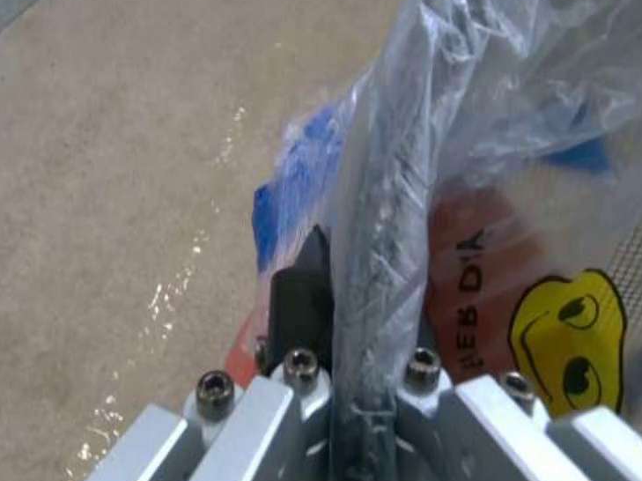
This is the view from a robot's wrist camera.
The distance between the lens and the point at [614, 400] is 8.2 inches.
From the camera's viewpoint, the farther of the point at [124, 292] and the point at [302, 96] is the point at [302, 96].
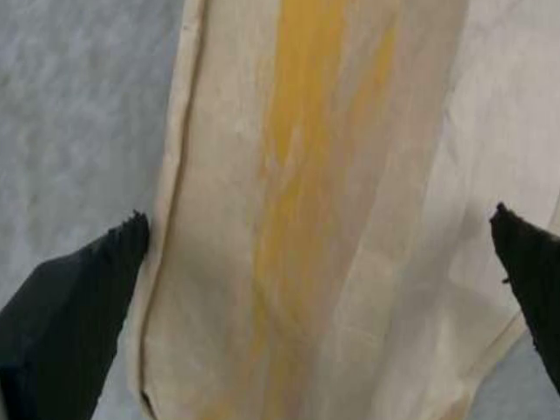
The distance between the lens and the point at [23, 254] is 7.4 inches.
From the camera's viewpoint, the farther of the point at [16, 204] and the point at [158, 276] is the point at [16, 204].
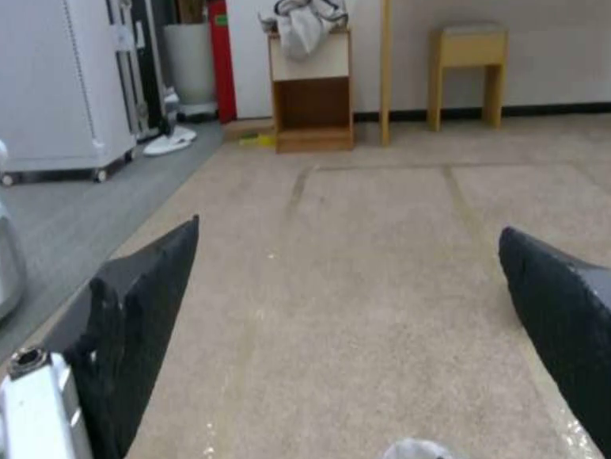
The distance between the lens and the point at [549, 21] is 80.9 inches.
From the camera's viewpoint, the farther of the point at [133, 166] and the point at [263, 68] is the point at [263, 68].
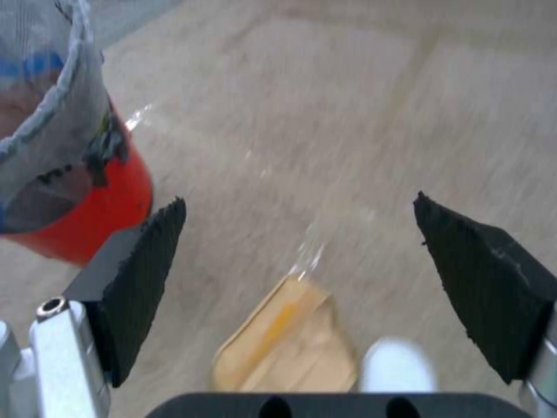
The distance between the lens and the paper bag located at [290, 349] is 12.3 inches.
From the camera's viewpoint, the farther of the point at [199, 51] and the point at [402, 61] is the point at [199, 51].
